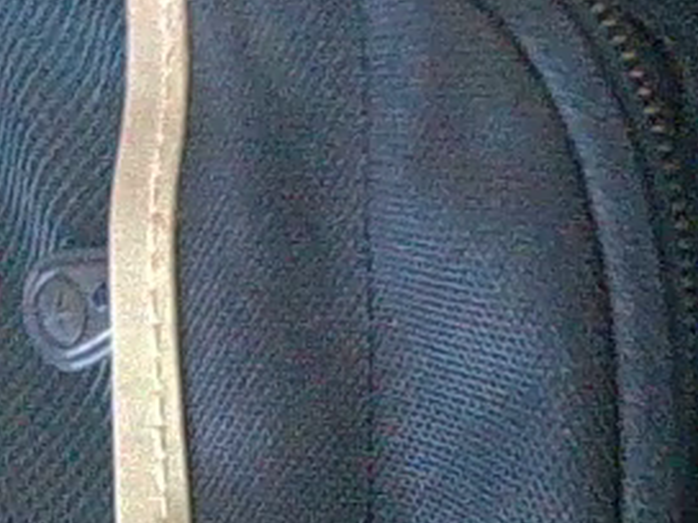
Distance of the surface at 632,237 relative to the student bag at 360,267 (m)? Roughly 0.026 m.
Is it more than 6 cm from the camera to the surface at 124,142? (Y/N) Y.
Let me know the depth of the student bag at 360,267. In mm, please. Roughly 95 mm.
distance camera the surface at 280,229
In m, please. Roughly 0.098 m.
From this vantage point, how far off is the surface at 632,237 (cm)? Roughly 8.1 cm.
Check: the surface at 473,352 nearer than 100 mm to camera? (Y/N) Y.
